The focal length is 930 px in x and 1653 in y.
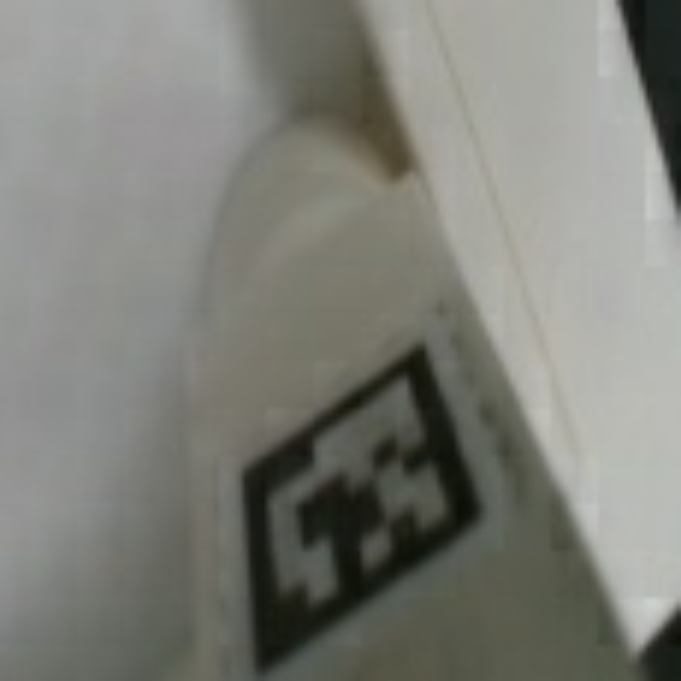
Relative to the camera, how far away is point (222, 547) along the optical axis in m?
0.092

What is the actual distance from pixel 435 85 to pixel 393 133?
2.6 centimetres

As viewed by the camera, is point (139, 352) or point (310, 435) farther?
point (139, 352)

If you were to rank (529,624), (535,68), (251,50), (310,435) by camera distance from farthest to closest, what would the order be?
(251,50) > (535,68) > (310,435) > (529,624)

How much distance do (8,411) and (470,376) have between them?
0.285 feet

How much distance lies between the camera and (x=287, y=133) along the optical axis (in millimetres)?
142

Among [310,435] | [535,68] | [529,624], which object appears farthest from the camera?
[535,68]

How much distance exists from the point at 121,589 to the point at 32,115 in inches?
1.83

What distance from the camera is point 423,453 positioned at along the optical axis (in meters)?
0.085

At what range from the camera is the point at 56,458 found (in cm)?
14.9

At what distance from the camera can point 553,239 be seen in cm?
12.6

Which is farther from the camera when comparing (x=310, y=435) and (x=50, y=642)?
(x=50, y=642)

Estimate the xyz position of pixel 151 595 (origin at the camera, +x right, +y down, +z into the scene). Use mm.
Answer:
(-32, 24, 157)

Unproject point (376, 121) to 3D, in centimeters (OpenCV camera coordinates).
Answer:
(0.6, -1.9, 14.5)

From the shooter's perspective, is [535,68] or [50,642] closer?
[535,68]

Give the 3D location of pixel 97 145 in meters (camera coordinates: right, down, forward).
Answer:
(-0.037, -0.017, 0.140)

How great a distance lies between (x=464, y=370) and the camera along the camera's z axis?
0.293 feet

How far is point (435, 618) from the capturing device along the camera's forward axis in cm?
7.4

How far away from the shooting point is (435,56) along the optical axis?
4.66 inches

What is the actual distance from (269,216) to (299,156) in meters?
0.010

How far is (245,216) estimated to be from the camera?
0.437 ft

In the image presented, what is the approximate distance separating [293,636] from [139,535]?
80 millimetres
